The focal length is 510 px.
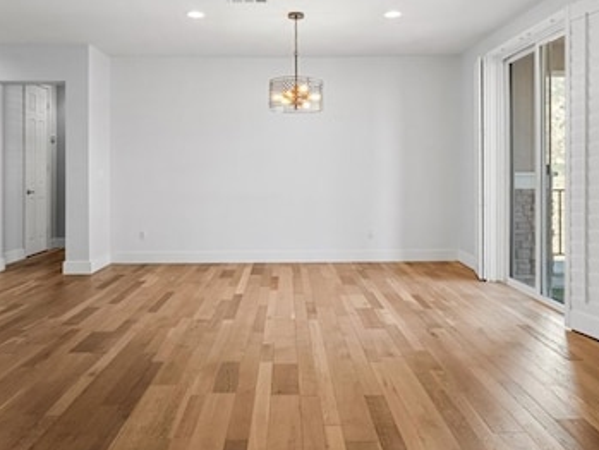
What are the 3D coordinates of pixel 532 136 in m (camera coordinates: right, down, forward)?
(2.46, -0.95, 5.36)

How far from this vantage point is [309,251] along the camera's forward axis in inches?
282

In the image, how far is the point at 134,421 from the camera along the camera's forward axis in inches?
104

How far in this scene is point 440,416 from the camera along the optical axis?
8.85 ft

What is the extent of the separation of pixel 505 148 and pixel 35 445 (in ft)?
17.6

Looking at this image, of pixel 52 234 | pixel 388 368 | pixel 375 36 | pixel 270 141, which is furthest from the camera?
pixel 52 234

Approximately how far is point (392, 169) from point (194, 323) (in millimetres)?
3821

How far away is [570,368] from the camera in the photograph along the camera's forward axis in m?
3.37

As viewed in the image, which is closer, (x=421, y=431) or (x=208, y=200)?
(x=421, y=431)

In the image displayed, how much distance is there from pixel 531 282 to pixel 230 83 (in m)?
4.47

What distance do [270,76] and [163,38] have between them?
1592mm

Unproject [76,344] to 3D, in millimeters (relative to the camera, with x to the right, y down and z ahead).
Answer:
(-1612, 846, 3803)

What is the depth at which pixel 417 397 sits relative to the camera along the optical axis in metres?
2.92

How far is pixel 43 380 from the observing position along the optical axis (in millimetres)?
3149

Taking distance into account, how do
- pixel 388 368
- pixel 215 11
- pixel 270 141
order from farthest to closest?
pixel 270 141 → pixel 215 11 → pixel 388 368

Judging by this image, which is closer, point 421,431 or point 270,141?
point 421,431

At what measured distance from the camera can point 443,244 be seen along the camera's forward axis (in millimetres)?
7180

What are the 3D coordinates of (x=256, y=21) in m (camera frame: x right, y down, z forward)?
(-0.45, -2.14, 5.18)

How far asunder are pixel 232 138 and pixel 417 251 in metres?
3.00

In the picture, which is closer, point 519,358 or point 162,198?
point 519,358

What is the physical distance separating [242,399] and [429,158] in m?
5.03

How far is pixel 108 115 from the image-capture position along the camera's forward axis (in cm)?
691

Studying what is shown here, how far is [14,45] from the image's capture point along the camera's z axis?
6123mm
